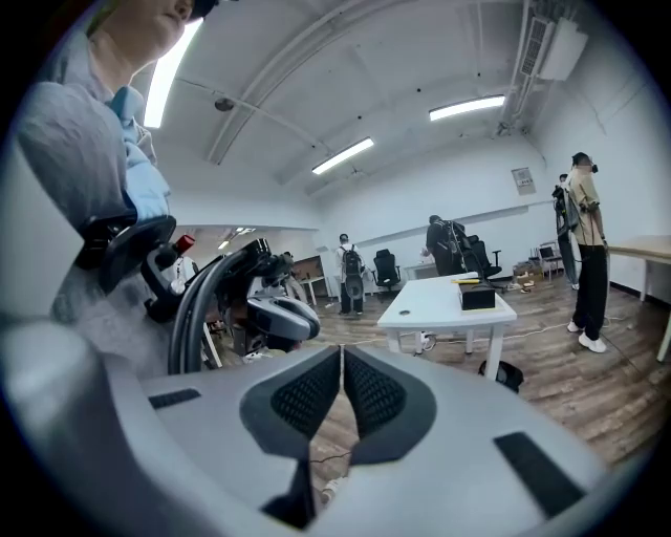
Say the depth of the spot at pixel (331,280). (in feet) -> Depth: 14.1 feet.
I'm checking: the spot at pixel (459,355) further than 8.9 feet from the camera? Answer yes or no. -> no
Need depth of the spot at pixel (290,167) from the camera. (in feet) -> 9.8 feet from the camera.
